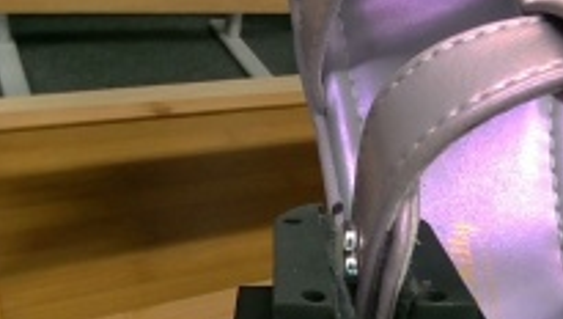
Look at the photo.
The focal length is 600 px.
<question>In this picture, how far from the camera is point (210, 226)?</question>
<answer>Point (210, 226) sits about 15.2 inches away.</answer>
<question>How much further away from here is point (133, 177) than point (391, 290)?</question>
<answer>Point (133, 177) sits 13.0 inches further back.</answer>
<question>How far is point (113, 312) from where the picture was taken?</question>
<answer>It's about 12.4 inches away.</answer>
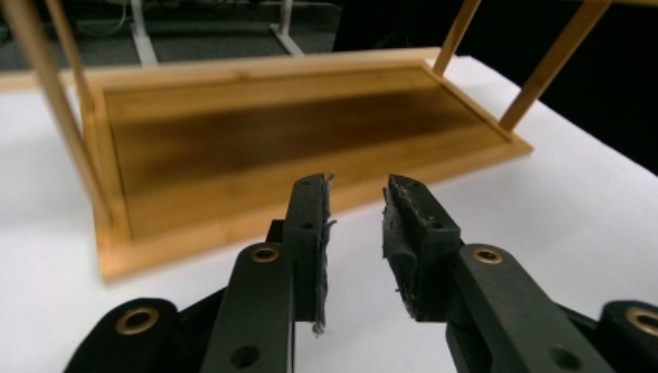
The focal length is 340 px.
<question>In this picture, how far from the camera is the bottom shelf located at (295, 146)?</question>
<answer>The bottom shelf located at (295, 146) sits about 12.9 inches away.</answer>
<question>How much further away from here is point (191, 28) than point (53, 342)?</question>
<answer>Point (191, 28) sits 67.5 inches further back.</answer>
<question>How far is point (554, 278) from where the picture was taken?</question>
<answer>It's about 11.5 inches away.</answer>
